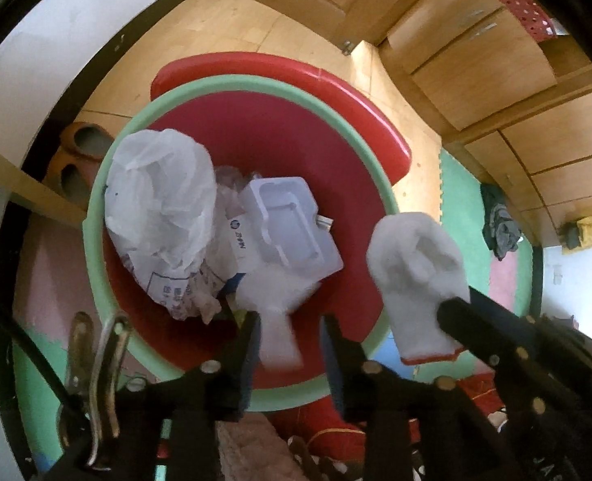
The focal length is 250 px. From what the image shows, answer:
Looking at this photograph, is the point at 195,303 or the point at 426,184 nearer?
the point at 195,303

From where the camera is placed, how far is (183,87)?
0.147 meters

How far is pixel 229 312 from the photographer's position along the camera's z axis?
10.13 inches

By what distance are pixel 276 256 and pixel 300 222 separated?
1.76 inches

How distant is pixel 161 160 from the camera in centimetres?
13.3

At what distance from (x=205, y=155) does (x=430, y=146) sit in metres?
1.158

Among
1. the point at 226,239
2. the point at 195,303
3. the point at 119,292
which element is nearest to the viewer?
the point at 119,292

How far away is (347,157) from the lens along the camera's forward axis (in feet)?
0.740

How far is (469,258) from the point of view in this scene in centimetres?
100.0

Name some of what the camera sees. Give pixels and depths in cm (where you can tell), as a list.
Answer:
- crumpled clear plastic bag (159, 197)
- white glove (417, 270): 10.5 cm
- red plastic seat (339, 86): 20.4 cm
- white moulded tray (285, 221): 25.9 cm

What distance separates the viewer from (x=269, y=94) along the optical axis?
185mm

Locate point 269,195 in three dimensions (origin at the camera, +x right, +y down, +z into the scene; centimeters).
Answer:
(-2.6, -4.5, 24.8)

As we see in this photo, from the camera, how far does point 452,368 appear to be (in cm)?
89.2

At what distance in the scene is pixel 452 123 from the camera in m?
0.915

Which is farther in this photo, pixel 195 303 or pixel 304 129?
pixel 304 129

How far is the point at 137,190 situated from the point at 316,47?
111.3 centimetres

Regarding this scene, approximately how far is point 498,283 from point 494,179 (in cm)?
60.9

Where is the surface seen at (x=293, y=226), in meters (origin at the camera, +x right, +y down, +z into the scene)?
(-0.002, -0.015, 0.260)
